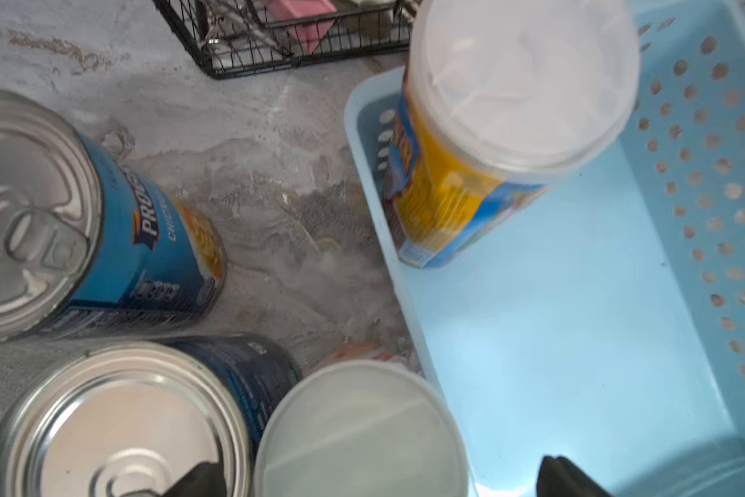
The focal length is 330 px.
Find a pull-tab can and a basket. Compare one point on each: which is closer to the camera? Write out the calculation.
Pull-tab can: at (58, 247), depth ≈ 11.6 cm
Basket: at (639, 335), depth ≈ 23.2 cm
Comparison: 11.6 < 23.2
Closer: pull-tab can
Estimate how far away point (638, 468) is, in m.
0.224
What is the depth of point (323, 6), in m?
0.219
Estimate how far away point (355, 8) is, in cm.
22.5
